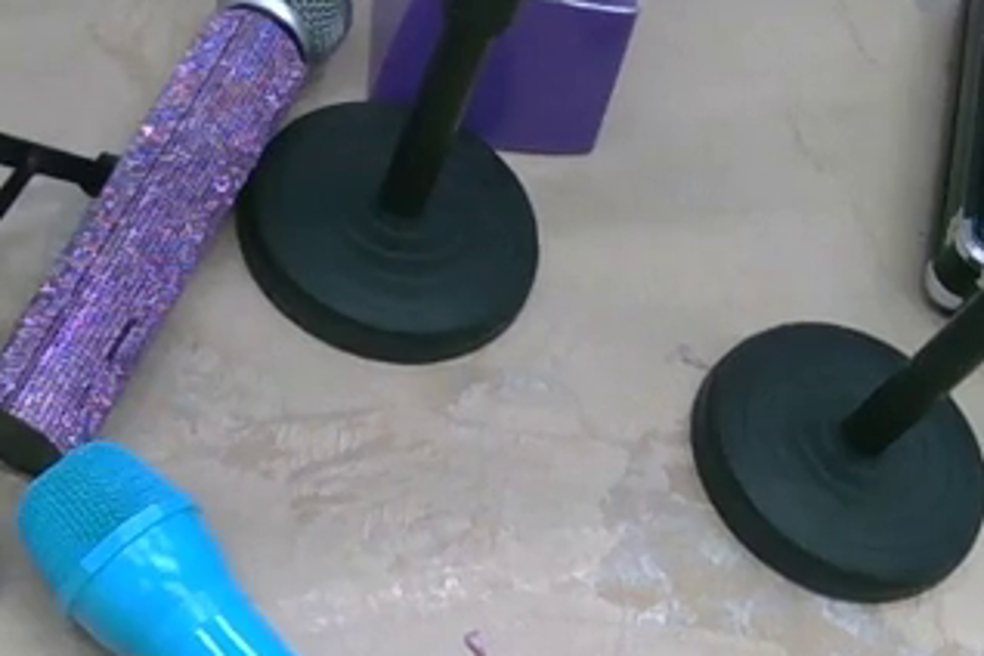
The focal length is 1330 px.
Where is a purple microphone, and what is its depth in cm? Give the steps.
Pixel: (270, 35)
Opposite edges: (113, 172), (215, 231)
Size in pixels = √((215 − 113)² + (231 − 172)²) = 118 px
Physical size ≈ 3.7 cm
Depth = focal length × physical size / size in pixels = 1330 × 3.7 / 118 = 41.7 cm
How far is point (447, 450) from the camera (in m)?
0.45
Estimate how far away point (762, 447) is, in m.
0.46
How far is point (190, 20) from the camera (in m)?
0.51
